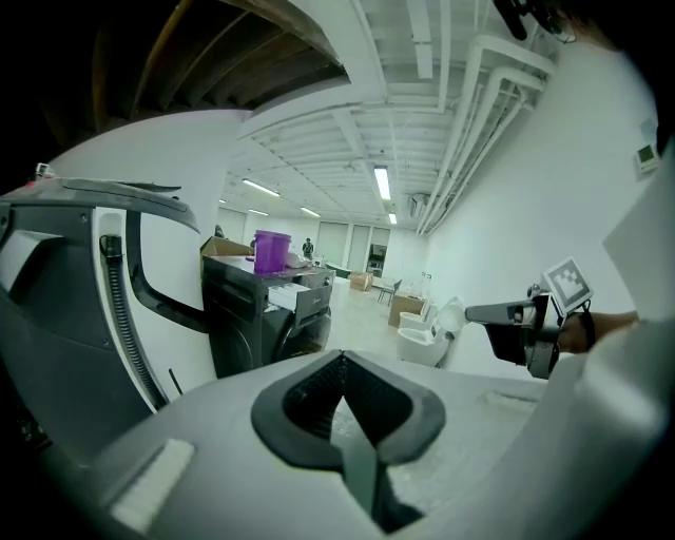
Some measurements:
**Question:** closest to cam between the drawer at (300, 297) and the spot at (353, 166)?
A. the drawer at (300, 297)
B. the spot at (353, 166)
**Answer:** A.

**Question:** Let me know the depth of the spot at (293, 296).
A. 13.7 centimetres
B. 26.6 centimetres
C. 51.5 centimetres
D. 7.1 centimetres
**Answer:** C.

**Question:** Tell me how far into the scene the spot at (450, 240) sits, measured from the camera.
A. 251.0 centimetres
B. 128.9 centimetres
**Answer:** A.

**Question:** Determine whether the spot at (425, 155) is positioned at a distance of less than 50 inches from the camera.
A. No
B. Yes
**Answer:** A.

